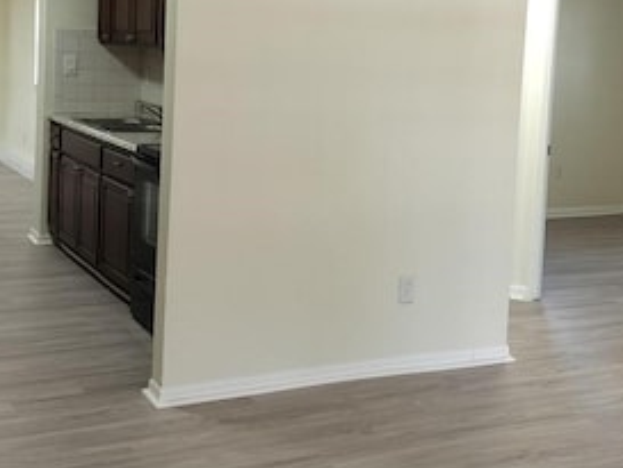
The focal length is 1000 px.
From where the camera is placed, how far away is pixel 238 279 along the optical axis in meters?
4.22

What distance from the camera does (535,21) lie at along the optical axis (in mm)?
5708

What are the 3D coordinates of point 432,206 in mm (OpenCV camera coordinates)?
(546, -128, 4547)

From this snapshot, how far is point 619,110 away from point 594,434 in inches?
212

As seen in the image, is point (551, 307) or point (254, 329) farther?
point (551, 307)

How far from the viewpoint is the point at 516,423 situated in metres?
4.15

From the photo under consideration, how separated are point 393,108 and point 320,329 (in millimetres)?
1015

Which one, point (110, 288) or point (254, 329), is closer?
point (254, 329)

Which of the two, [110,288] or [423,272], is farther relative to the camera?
[110,288]

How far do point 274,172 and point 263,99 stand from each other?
1.03ft

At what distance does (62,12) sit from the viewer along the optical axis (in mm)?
6622

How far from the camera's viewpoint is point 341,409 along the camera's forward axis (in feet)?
13.8

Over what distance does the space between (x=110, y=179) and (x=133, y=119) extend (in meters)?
1.18

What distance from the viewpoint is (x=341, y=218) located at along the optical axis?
4.36 meters

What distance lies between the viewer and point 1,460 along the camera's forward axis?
11.9 ft

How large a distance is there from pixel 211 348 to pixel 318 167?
87 centimetres

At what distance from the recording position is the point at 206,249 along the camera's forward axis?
4134 millimetres

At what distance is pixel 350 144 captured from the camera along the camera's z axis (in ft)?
14.1

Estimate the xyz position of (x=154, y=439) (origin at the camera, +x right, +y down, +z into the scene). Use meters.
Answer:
(-0.59, 0.76, 3.85)

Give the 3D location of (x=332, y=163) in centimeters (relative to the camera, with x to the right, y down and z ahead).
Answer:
(9, -31, 429)

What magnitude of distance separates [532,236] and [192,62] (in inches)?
111
